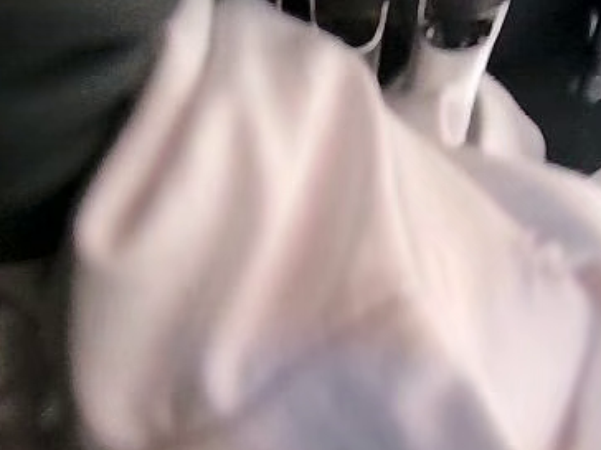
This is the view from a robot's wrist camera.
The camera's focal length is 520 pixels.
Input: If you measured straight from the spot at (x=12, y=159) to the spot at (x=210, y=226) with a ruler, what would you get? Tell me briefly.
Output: Around 2.6 cm.
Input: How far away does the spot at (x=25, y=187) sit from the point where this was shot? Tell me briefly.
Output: Around 6.8 cm.
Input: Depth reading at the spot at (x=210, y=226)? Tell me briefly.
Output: Close to 7.2 cm.
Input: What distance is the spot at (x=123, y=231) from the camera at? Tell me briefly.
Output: 6.9 cm.
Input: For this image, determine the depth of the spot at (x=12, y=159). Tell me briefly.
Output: Close to 6.5 cm.
